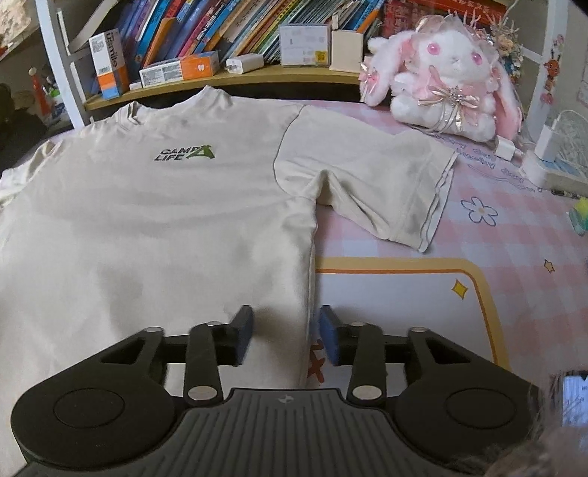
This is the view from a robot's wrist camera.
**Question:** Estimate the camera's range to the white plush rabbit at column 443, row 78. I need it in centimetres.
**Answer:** 28.2cm.

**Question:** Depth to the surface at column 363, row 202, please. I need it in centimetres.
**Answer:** 23.4cm.

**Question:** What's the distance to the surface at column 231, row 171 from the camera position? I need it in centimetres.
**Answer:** 27.3cm.

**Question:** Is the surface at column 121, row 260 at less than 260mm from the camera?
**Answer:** Yes.

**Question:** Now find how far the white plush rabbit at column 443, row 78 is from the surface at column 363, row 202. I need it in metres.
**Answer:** 0.227m.

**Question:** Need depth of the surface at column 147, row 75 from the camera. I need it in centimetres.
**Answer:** 40.4cm.

